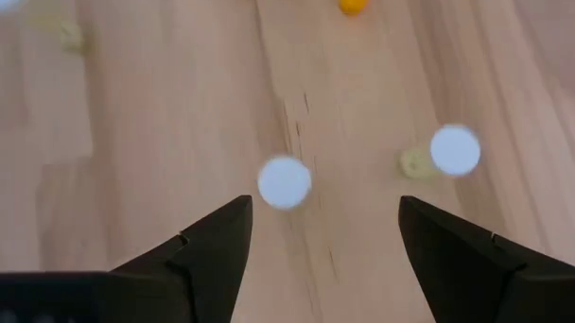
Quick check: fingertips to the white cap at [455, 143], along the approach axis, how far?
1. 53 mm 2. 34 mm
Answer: 1
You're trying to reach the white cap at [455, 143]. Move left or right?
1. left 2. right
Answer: 2
